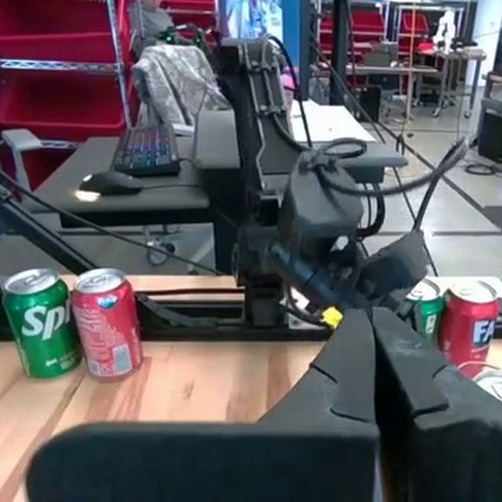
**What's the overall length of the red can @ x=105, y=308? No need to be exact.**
128 mm

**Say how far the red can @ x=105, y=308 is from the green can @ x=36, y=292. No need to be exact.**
75 mm

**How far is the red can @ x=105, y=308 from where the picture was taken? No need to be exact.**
500 mm

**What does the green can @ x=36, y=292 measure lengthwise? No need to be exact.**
129 mm

